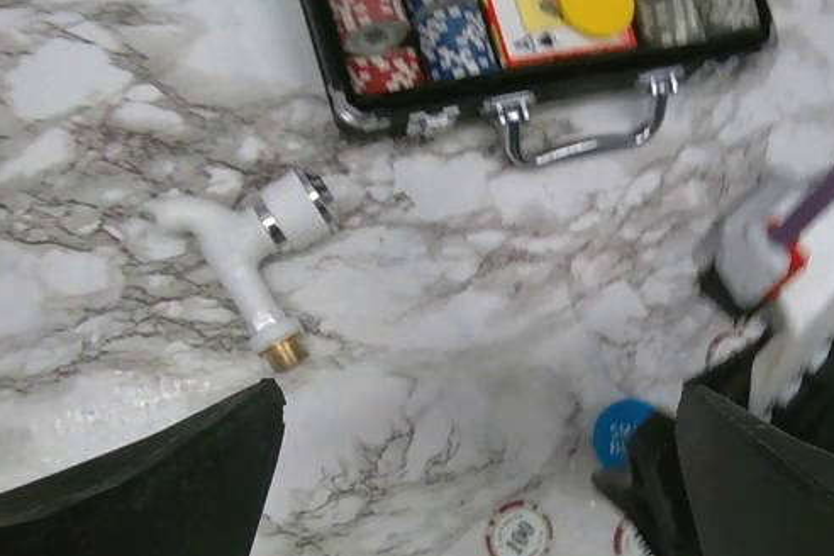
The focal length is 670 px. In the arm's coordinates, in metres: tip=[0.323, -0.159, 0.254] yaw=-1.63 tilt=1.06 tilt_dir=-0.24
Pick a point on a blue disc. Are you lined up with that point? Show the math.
Blue disc: at (612, 429)
Where the gripper would land if lowered vertically: (369, 416)
Error right in the picture ≈ 0.147 m
Error up in the picture ≈ -0.008 m
Picture right, in the arm's axes = (cos(yaw), sin(yaw)) = (cos(-1.63), sin(-1.63)) = (-0.059, -0.998)
Picture up, in the arm's axes = (-sin(yaw), cos(yaw)) = (0.998, -0.059)
Move = error right * picture right + error up * picture up = 0.147 * (-0.059, -0.998) + (-0.008) * (0.998, -0.059) = (-0.017, -0.146) m
New position = tip + move = (0.323, -0.159) + (-0.017, -0.146) = (0.306, -0.305) m
Distance to move = sqrt((-0.017)^2 + (-0.146)^2) = 0.147 m
Lined up (within 0.02 m)? 0.147 >= 0.02, so no
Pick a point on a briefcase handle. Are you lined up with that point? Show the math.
Briefcase handle: at (511, 111)
Where the gripper would land if lowered vertically: (369, 416)
Error right in the picture ≈ 0.072 m
Error up in the picture ≈ 0.174 m
Picture right, in the arm's axes = (cos(yaw), sin(yaw)) = (cos(-1.63), sin(-1.63)) = (-0.059, -0.998)
Picture up, in the arm's axes = (-sin(yaw), cos(yaw)) = (0.998, -0.059)
Move = error right * picture right + error up * picture up = 0.072 * (-0.059, -0.998) + 0.174 * (0.998, -0.059) = (0.169, -0.082) m
New position = tip + move = (0.323, -0.159) + (0.169, -0.082) = (0.492, -0.241) m
Distance to move = sqrt(0.169^2 + (-0.082)^2) = 0.188 m
Lined up (within 0.02 m)? 0.188 >= 0.02, so no
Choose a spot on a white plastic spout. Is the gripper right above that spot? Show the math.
White plastic spout: at (292, 212)
Where the gripper would land if lowered vertically: (369, 416)
Error right in the picture ≈ -0.046 m
Error up in the picture ≈ 0.102 m
Picture right, in the arm's axes = (cos(yaw), sin(yaw)) = (cos(-1.63), sin(-1.63)) = (-0.059, -0.998)
Picture up, in the arm's axes = (-sin(yaw), cos(yaw)) = (0.998, -0.059)
Move = error right * picture right + error up * picture up = -0.046 * (-0.059, -0.998) + 0.102 * (0.998, -0.059) = (0.105, 0.040) m
New position = tip + move = (0.323, -0.159) + (0.105, 0.040) = (0.428, -0.119) m
Distance to move = sqrt(0.105^2 + 0.040^2) = 0.112 m
Lined up (within 0.02 m)? 0.112 >= 0.02, so no
